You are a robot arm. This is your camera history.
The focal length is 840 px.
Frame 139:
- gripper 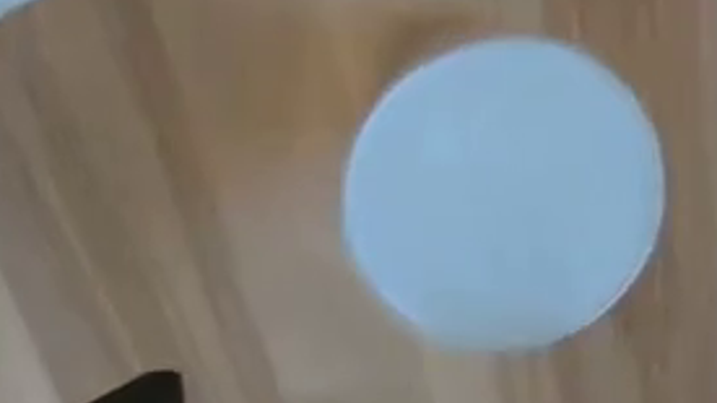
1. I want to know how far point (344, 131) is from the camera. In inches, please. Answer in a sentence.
From the lens, point (344, 131) is about 7.0 inches away.
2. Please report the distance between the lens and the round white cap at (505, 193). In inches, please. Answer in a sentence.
In camera coordinates, the round white cap at (505, 193) has a depth of 4.5 inches.
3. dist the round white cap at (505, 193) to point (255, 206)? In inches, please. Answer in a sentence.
Measured point to point, the round white cap at (505, 193) and point (255, 206) are 3.3 inches apart.
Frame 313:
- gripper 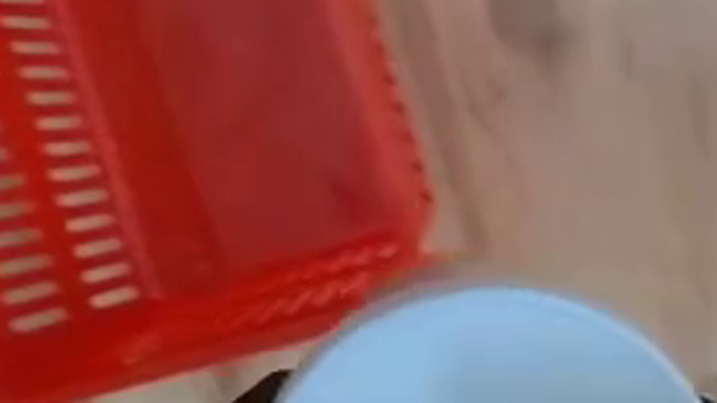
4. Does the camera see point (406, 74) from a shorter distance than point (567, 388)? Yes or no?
No
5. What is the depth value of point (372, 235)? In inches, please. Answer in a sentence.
Point (372, 235) appears at a camera distance of 8.2 inches.
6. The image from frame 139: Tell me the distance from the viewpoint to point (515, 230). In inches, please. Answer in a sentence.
The distance from the camera to point (515, 230) is 4.5 inches.
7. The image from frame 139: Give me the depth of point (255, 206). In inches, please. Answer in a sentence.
The distance from the camera to point (255, 206) is 7.3 inches.
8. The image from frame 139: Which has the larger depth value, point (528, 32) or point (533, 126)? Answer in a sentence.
Of the pair point (528, 32) and point (533, 126), the one farther out is point (528, 32).
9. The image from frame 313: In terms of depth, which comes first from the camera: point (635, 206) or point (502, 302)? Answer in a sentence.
Of the two, point (635, 206) and point (502, 302), the one nearest the camera is point (502, 302).
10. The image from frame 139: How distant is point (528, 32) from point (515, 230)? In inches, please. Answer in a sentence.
Taking depth into account, point (515, 230) and point (528, 32) are 2.7 inches apart.
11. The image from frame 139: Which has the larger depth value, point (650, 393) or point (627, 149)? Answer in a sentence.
As for point (650, 393) and point (627, 149), the farther away is point (650, 393).
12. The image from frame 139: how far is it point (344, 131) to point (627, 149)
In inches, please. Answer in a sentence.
The segment joining point (344, 131) and point (627, 149) has a length of 3.0 inches.
